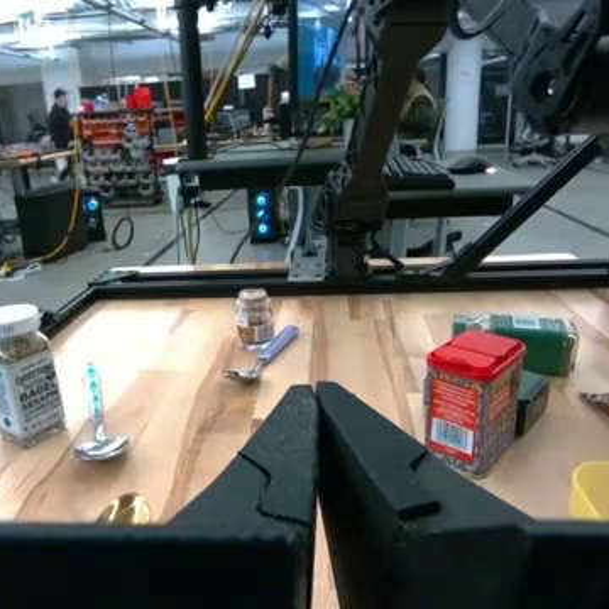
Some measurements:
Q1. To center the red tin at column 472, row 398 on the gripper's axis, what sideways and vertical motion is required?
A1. 13 cm right and 12 cm down.

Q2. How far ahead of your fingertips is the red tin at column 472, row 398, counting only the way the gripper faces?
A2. 22 cm.

